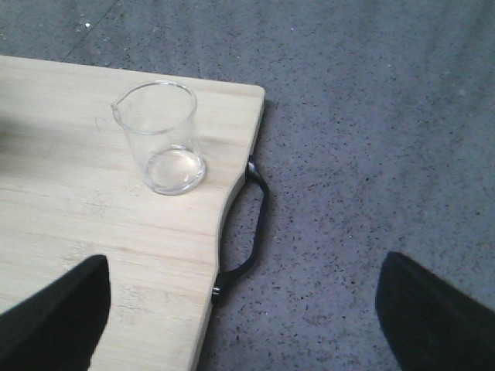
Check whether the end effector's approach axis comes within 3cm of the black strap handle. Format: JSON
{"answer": false}

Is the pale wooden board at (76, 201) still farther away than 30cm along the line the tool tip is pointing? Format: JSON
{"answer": false}

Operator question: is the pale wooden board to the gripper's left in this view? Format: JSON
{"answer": true}

